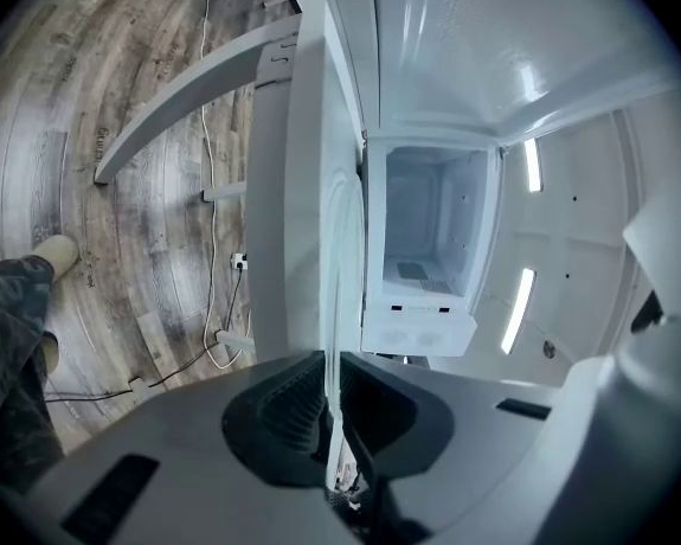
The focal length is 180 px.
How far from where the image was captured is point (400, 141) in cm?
23.6

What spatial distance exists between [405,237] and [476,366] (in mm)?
4151

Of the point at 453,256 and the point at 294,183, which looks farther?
the point at 453,256

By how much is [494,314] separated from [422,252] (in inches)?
155.65

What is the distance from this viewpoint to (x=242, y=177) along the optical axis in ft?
2.83

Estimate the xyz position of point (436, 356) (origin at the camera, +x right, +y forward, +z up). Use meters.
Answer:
(0.216, 0.359, -0.189)

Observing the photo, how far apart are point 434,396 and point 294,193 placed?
0.13 m

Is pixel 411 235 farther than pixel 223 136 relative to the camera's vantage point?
No

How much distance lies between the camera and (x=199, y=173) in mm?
605

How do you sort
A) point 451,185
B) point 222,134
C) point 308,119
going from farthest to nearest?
point 222,134
point 451,185
point 308,119

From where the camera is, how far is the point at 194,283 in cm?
66.3

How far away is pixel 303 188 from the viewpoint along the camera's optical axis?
10.6 centimetres

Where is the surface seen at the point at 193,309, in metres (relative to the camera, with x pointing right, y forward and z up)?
(-0.658, 0.659, -0.175)

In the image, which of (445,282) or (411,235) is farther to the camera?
(411,235)

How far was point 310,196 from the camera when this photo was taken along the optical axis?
10.6 centimetres

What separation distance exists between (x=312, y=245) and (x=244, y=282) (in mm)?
1043

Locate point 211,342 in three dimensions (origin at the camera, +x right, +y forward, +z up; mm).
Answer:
(-644, 750, -363)

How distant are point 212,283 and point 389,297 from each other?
0.83 meters

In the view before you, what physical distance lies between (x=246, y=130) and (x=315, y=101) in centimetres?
114.7

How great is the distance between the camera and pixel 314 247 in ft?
0.36

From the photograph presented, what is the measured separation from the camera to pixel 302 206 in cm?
10.8

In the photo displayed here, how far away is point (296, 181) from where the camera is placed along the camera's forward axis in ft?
0.35

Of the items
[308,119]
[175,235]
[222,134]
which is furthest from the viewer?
[222,134]
